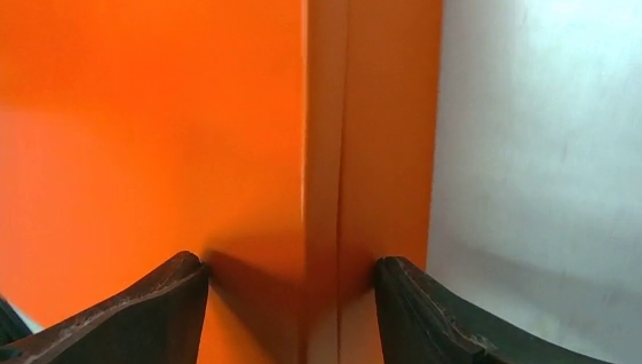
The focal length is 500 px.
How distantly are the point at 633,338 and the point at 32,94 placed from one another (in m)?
0.23

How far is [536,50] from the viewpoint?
13.9 cm

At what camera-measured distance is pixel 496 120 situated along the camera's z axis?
14.9 cm

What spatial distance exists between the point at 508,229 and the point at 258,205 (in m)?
0.08

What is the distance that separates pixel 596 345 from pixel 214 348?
11.0cm

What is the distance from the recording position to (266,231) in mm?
124

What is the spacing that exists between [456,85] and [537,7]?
0.098 ft

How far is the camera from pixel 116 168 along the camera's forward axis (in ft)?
0.54

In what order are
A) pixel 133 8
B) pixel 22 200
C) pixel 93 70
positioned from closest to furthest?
pixel 133 8 < pixel 93 70 < pixel 22 200

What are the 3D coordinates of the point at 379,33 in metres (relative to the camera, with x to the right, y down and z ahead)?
(0.015, -0.038, 0.129)

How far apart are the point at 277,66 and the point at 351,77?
0.064 ft

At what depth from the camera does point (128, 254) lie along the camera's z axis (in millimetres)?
169

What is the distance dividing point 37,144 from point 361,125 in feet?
0.49

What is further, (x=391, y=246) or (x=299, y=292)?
(x=391, y=246)

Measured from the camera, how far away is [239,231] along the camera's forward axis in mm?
130

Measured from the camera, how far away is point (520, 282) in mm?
153

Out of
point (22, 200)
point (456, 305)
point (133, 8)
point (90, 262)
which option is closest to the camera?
point (456, 305)

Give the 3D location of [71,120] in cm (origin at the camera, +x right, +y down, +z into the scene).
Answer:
(-9.3, -2.3, 18.1)

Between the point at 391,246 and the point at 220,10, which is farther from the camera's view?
the point at 391,246

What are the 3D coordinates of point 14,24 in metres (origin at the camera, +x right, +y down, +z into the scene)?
(-0.127, -0.065, 0.200)

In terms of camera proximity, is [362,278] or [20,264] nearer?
[362,278]

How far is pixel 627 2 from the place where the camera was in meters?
0.12

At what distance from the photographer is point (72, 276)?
20.1 cm
